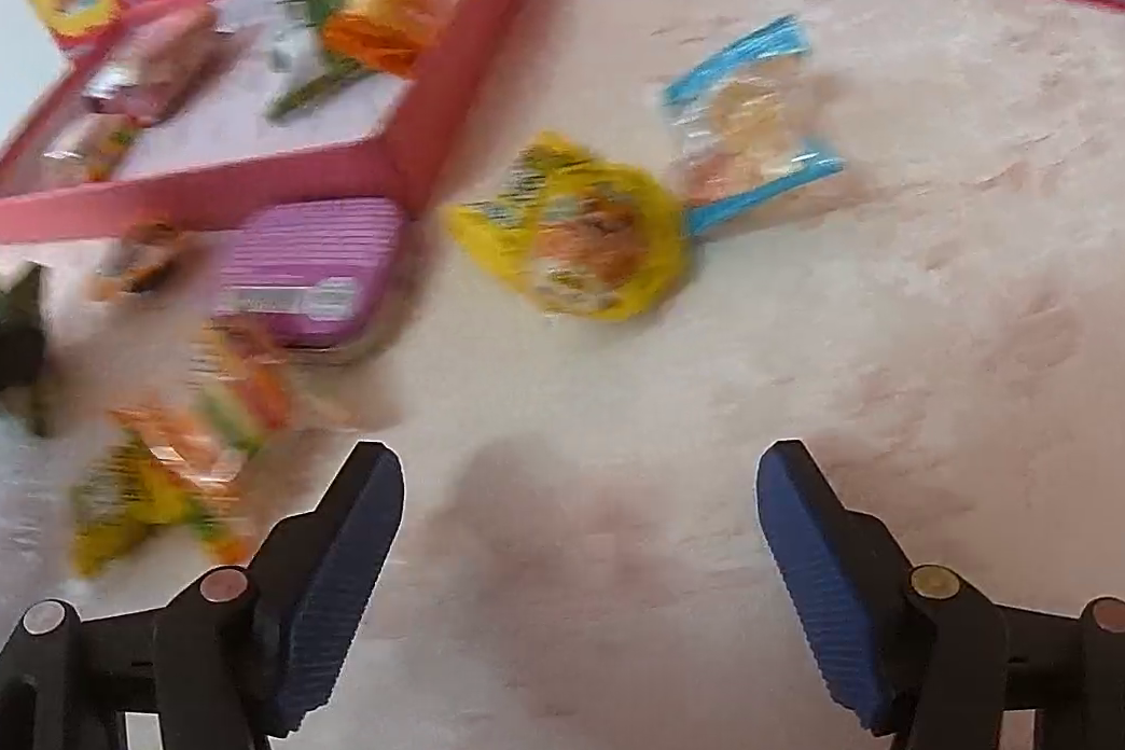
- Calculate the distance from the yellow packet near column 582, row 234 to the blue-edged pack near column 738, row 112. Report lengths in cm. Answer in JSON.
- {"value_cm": 5.5}
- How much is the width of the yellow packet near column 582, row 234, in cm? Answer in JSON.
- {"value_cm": 4.9}
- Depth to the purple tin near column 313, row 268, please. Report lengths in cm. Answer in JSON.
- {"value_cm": 16.0}
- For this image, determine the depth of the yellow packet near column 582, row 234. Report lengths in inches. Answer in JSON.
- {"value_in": 5.8}
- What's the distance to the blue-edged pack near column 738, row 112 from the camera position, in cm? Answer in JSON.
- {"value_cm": 16.5}
